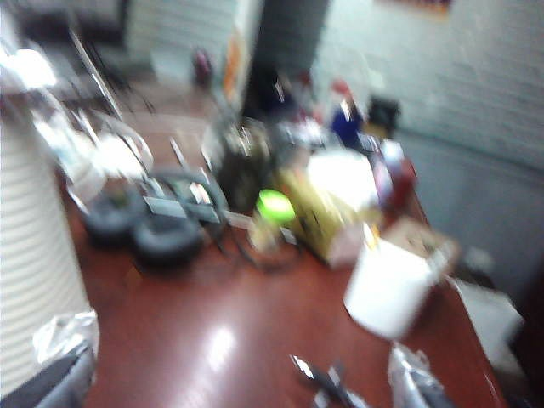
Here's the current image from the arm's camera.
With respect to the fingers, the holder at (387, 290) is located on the right.
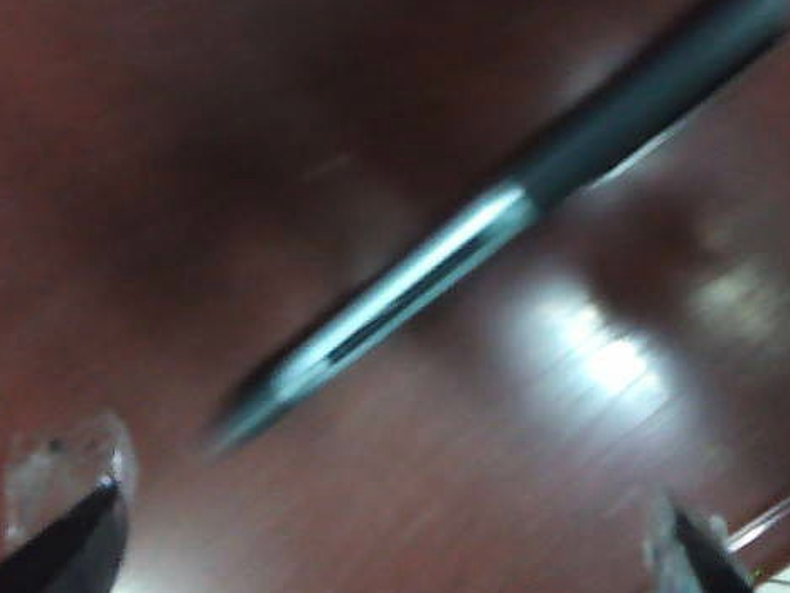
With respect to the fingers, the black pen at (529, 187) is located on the right.
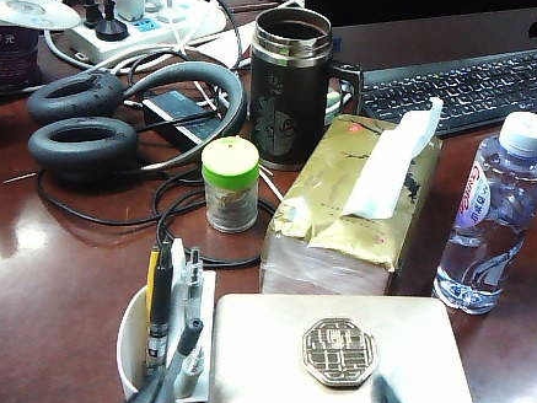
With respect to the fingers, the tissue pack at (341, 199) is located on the right.
